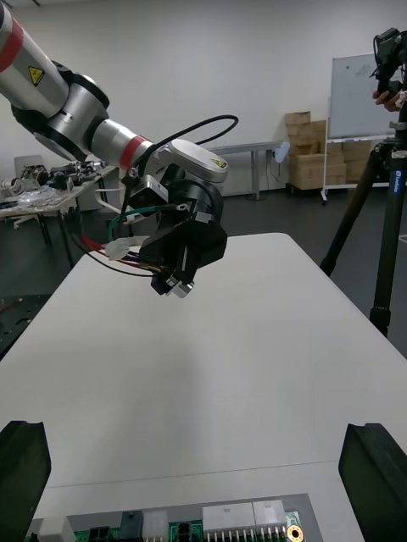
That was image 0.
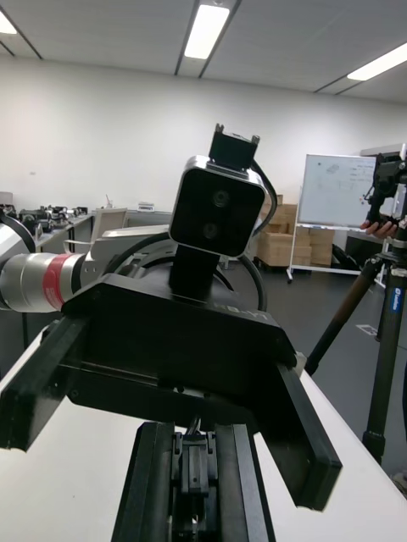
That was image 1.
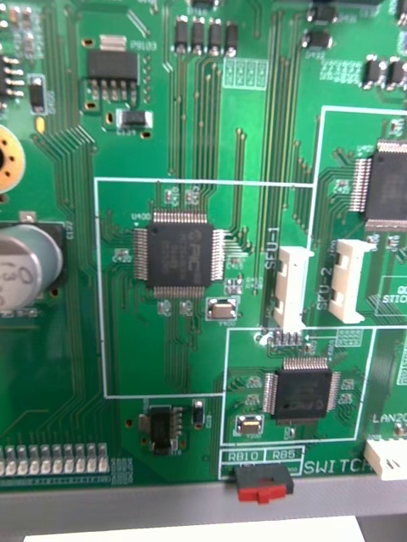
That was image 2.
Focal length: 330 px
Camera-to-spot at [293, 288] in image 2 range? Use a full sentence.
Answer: The camera is 5.3 centimetres from the spot at [293, 288] in image 2.
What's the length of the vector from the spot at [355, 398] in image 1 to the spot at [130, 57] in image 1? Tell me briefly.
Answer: They're about 472.6 centimetres apart.
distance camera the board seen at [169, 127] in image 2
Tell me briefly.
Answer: That's 4.8 centimetres.
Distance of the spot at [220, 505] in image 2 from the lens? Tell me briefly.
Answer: I'd estimate 6.7 centimetres.
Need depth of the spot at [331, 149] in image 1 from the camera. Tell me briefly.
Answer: The spot at [331, 149] in image 1 sits about 527.2 centimetres away.
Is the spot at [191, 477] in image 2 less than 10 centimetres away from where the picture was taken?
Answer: yes
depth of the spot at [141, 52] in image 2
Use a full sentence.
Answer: The camera is 4.5 centimetres from the spot at [141, 52] in image 2.
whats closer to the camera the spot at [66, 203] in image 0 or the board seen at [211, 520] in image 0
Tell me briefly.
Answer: The board seen at [211, 520] in image 0 is in front.
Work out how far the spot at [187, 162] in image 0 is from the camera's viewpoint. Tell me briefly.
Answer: Roughly 47.0 centimetres from the viewpoint.
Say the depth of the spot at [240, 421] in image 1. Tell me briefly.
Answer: 16.8 centimetres from the camera.
